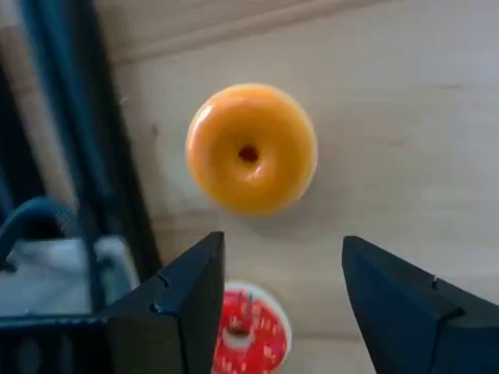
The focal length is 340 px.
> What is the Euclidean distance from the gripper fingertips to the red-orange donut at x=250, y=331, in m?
The distance separating the red-orange donut at x=250, y=331 from the fingertips is 0.063m.
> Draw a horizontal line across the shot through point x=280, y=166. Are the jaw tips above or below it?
In the shot, the jaw tips are below point x=280, y=166.
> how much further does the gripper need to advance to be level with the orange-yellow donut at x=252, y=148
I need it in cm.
The fingertips would draw level with the orange-yellow donut at x=252, y=148 after a forward move of 2.6cm.
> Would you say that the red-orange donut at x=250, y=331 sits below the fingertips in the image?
Yes.
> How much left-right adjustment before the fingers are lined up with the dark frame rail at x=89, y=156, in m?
Compared with the fingertips, the dark frame rail at x=89, y=156 sits off to the side by 0.082m left.
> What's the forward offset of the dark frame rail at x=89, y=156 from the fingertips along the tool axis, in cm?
Measured along the approach axis, the fingertips are short of the dark frame rail at x=89, y=156 by 4.2cm.
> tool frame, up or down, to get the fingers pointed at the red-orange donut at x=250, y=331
In gripper coordinates, pointing straight at the red-orange donut at x=250, y=331 requires the gripper to move down.
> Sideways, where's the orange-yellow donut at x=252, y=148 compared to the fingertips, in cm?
The lateral move that lines the hand up with the orange-yellow donut at x=252, y=148 is 1.2cm left.
